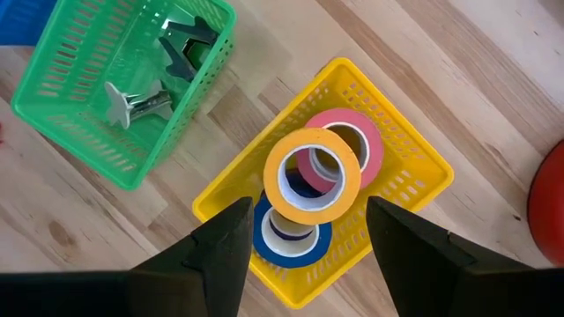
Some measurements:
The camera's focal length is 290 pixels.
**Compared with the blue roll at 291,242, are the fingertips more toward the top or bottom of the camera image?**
top

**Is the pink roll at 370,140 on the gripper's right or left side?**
right

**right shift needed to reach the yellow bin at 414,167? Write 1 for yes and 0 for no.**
1

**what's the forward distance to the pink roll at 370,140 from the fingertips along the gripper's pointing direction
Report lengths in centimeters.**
9.1 cm

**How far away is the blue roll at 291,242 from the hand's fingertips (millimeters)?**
127 mm

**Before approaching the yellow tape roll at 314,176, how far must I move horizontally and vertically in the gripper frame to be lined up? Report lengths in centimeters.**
right 0.8 cm, down 2.6 cm

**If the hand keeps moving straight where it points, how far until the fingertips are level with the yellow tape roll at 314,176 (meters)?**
0.089 m

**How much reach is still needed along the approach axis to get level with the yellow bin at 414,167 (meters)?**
0.111 m

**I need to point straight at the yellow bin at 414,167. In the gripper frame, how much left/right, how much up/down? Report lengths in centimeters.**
right 8.9 cm, down 2.9 cm

